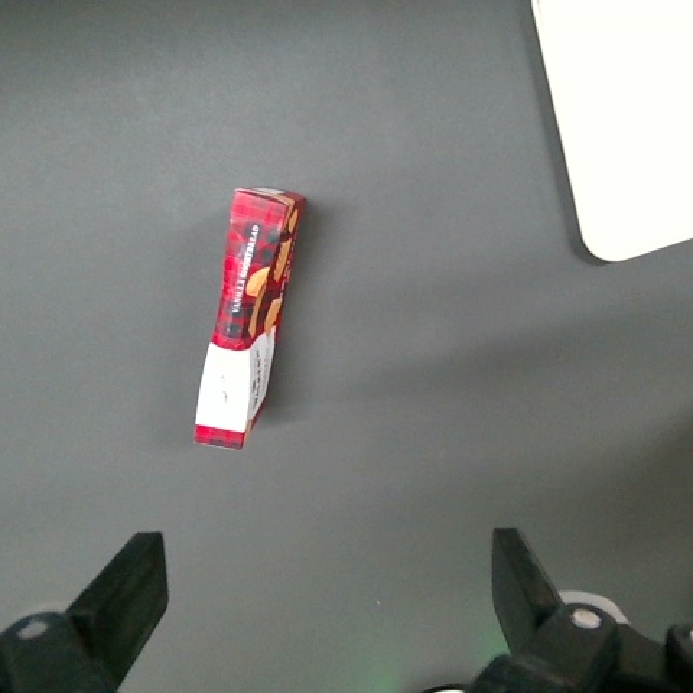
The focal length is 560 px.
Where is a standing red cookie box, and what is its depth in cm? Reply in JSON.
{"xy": [249, 312], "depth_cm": 41.0}
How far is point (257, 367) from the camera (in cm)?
46.0
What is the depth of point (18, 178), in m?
0.48
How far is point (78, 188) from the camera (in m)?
0.48
